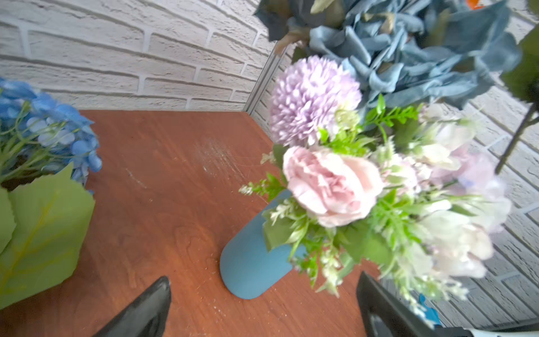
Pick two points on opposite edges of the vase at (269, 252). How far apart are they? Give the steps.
Real size ≈ 8.6 cm
Endpoints: (245, 226), (287, 272)
Size in pixels = √((287 - 245)² + (272 - 226)²) = 62 px
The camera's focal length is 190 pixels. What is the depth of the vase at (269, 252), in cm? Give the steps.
Depth = focal length · real size / size in pixels = 190 · 8.6 / 62 = 26.4 cm
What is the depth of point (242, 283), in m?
0.289
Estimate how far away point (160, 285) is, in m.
0.083
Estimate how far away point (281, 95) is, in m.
0.143
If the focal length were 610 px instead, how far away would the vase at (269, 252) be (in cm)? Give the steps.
Depth = focal length · real size / size in pixels = 610 · 8.6 / 62 = 84.6 cm
